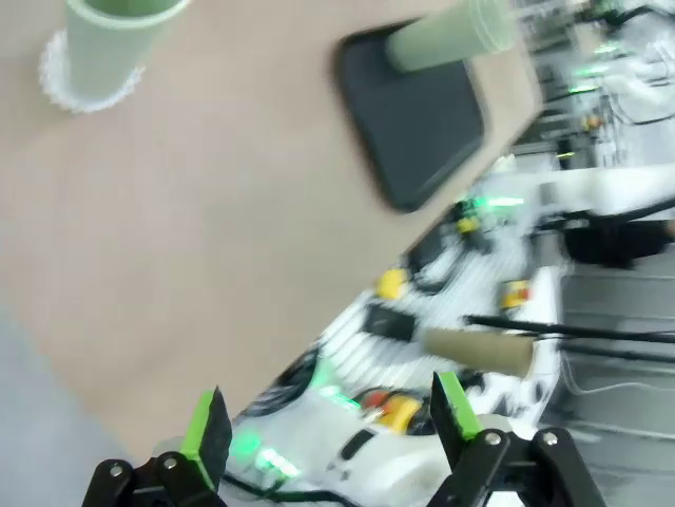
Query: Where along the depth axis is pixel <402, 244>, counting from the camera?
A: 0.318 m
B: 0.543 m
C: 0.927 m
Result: B: 0.543 m
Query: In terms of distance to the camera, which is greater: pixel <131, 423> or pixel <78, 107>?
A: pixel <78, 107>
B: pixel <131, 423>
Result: B: pixel <131, 423>
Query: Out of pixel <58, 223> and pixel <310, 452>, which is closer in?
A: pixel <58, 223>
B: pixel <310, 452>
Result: A: pixel <58, 223>
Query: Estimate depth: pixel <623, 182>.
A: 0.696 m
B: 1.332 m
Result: A: 0.696 m
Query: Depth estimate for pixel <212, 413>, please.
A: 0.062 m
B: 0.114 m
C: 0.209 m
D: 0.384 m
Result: B: 0.114 m
